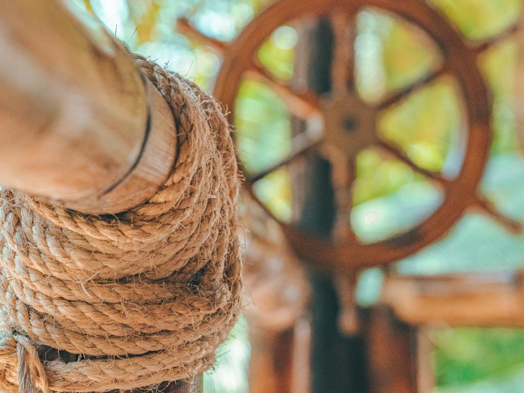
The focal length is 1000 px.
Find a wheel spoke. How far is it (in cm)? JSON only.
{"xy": [343, 51], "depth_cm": 213.9}
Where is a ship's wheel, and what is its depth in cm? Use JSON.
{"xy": [363, 115], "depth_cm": 203.1}
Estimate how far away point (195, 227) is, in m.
1.14
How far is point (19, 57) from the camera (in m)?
0.93
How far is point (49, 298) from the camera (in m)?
1.13
